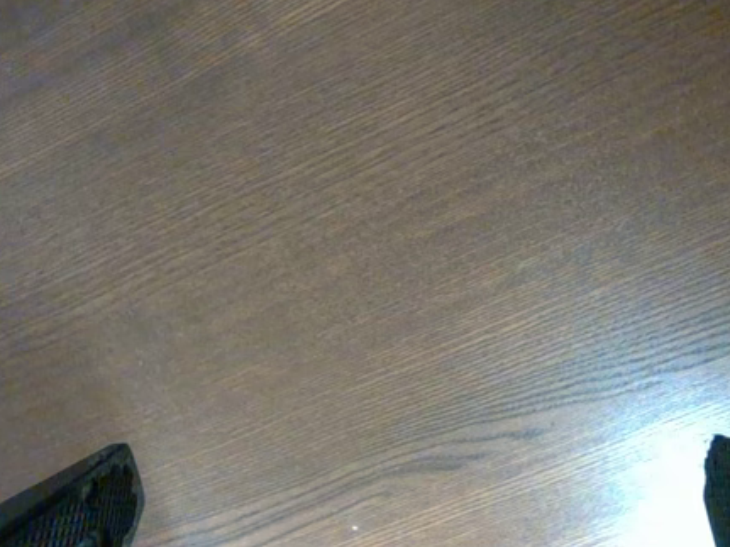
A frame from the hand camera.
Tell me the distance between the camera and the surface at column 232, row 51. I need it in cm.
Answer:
32.5
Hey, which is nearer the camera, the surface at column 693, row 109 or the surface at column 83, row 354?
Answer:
surface at column 693, row 109
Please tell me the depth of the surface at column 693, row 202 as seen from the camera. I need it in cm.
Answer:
29.5
